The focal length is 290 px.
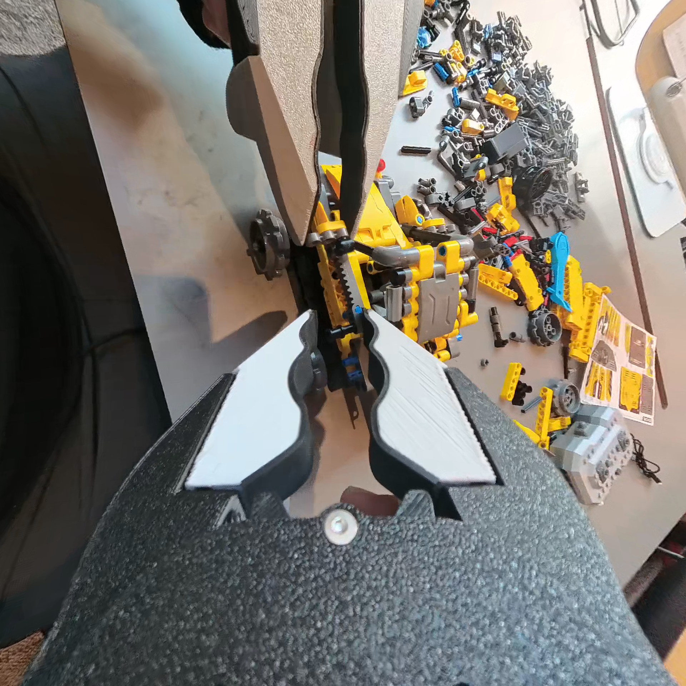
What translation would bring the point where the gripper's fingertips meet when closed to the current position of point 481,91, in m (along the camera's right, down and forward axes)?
(0.139, -0.238, 0.136)

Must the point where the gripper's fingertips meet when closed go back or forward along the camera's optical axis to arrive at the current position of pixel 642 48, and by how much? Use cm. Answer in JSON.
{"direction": "forward", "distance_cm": 16.2}

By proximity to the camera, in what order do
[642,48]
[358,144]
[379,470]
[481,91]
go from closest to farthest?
[379,470], [358,144], [481,91], [642,48]

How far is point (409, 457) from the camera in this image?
6.8 centimetres

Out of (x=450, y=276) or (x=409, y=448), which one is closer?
(x=409, y=448)

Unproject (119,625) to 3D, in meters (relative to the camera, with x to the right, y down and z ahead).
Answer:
(-0.032, 0.040, 0.041)

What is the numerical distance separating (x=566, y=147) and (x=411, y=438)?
0.445m

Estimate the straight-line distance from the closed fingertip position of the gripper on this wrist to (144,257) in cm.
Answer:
12.2

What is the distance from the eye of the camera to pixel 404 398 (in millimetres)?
85

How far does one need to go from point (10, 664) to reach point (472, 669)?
1079mm

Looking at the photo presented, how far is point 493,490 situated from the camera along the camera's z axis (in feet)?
0.203

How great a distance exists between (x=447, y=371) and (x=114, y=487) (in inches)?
10.24

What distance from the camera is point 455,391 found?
0.287 ft

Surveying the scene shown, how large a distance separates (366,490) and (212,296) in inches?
6.90

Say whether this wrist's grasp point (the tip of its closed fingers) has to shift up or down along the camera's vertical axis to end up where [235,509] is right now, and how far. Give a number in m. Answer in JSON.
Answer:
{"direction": "down", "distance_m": 0.048}

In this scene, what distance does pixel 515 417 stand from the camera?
287 mm

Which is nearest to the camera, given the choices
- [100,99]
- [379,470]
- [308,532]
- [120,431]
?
[308,532]

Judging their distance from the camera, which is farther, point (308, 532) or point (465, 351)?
point (465, 351)

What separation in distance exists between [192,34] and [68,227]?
0.163 meters

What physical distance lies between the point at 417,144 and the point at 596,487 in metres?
0.363

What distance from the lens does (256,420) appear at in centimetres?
7.7

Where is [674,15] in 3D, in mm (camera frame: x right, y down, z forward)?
(339, -336, 295)

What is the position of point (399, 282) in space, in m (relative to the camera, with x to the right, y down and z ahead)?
(0.026, -0.028, 0.132)

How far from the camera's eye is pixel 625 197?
410 mm

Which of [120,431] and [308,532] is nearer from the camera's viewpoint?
[308,532]

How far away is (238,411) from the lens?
0.080 meters

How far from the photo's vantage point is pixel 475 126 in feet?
0.920
